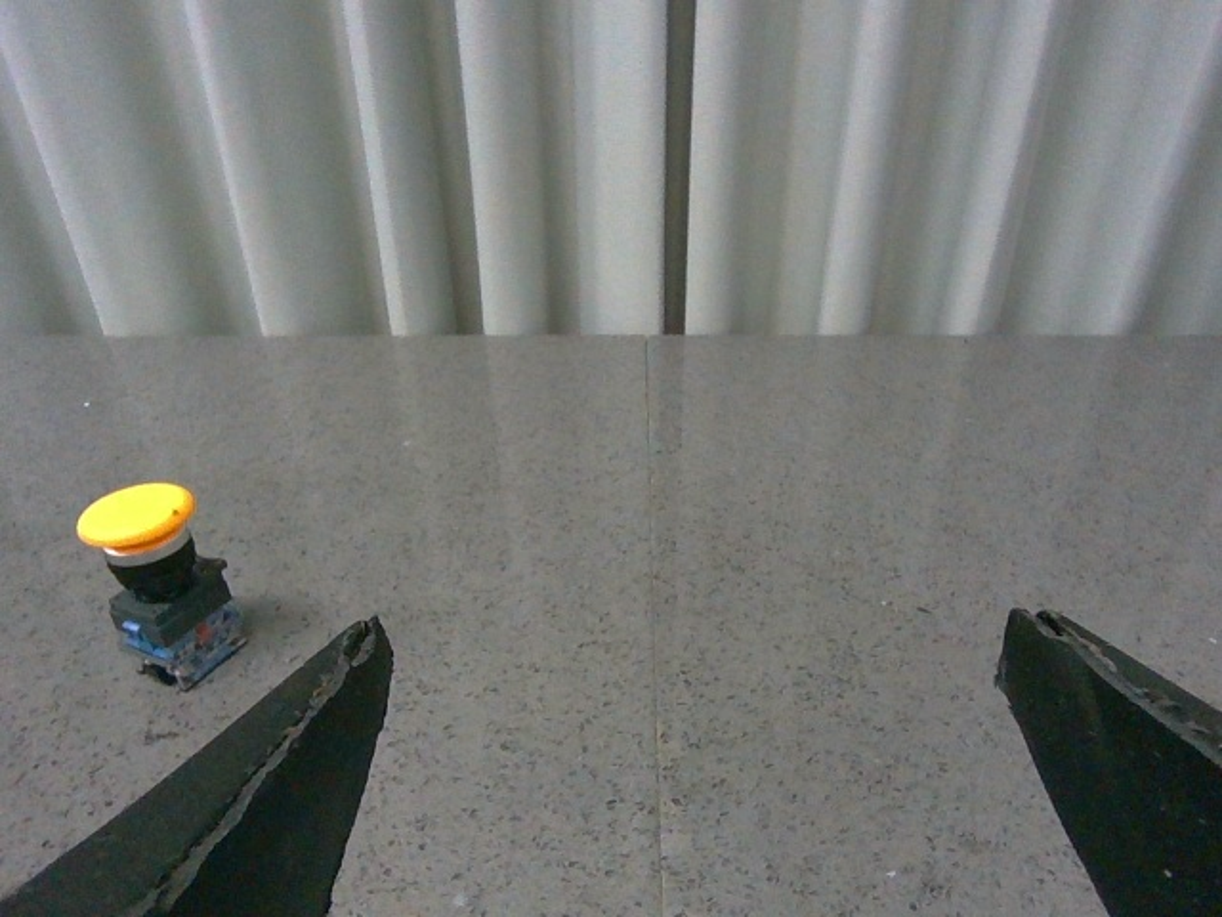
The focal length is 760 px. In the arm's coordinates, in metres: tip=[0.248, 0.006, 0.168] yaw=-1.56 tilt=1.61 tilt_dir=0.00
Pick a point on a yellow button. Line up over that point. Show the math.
Yellow button: pixel (159, 572)
Spot straight below the gripper: below the picture
Offset right in the picture: about -0.177 m
Offset up in the picture: about 0.150 m
Picture right, in the arm's axes = (cos(yaw), sin(yaw)) = (cos(-1.56), sin(-1.56)) = (0.011, -1.000)
Picture up, in the arm's axes = (-sin(yaw), cos(yaw)) = (1.000, 0.011)
Move = offset right * picture right + offset up * picture up = -0.177 * (0.011, -1.000) + 0.150 * (1.000, 0.011) = (0.148, 0.179) m
Target = tip + move = (0.248, 0.006) + (0.148, 0.179) = (0.396, 0.185) m
Length of the move = sqrt(0.148^2 + 0.179^2) = 0.232 m
Lined up to begin with (within 0.02 m)? 0.232 >= 0.02, so no
